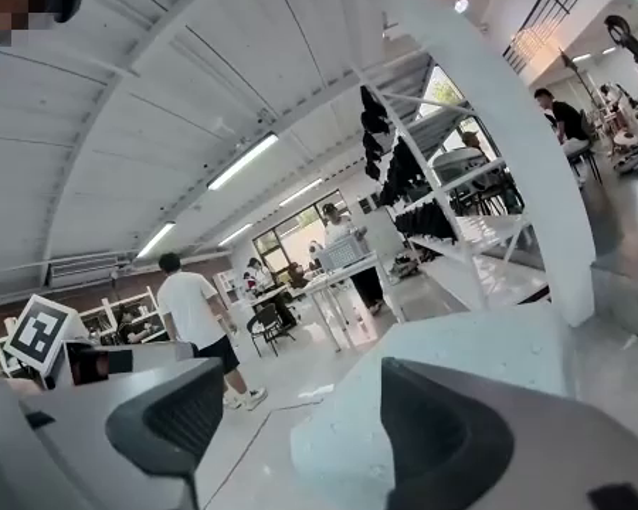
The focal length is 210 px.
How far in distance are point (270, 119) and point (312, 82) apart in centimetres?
74.8

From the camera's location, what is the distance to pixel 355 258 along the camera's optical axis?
2152 mm

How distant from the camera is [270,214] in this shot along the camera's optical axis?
469.9cm

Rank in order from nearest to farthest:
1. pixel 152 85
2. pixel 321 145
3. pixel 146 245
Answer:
1. pixel 152 85
2. pixel 146 245
3. pixel 321 145

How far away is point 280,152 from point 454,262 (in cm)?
324.6

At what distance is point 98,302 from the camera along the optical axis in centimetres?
289.5

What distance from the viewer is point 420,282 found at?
3049 millimetres

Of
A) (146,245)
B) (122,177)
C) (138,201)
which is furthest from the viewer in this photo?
(146,245)

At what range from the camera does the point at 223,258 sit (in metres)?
4.85

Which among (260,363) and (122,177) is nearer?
(122,177)

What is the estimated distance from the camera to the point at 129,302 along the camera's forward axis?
334.4 centimetres

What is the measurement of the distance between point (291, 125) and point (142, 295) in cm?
435.5

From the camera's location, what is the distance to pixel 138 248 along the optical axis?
3679mm

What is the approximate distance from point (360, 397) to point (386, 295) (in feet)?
9.91

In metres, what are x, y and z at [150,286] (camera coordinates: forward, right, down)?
(3.993, -3.773, 0.726)

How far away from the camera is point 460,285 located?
1.92 m

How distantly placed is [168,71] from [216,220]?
354.6 cm

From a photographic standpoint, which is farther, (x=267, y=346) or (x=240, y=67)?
(x=267, y=346)

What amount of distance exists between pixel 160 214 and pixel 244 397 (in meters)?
3.39

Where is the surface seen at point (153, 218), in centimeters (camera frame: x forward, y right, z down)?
(324.4, -299.3, -67.6)

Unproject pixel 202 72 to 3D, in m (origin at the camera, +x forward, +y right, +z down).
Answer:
(1.447, -1.025, -1.685)

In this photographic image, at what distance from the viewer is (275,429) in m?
1.31

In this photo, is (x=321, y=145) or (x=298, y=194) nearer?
(x=321, y=145)
